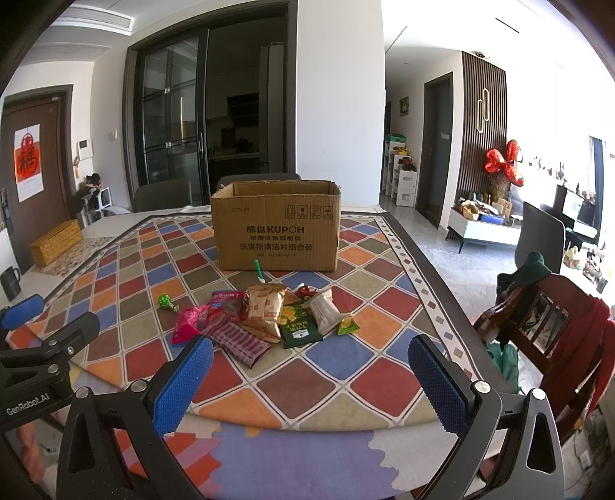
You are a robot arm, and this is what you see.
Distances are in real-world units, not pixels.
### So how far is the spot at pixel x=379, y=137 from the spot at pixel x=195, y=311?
1.563 m

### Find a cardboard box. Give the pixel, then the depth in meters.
x=275, y=227, 0.405 m

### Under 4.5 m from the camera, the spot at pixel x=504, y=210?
yes

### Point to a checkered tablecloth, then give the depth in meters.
x=358, y=362, 0.270 m

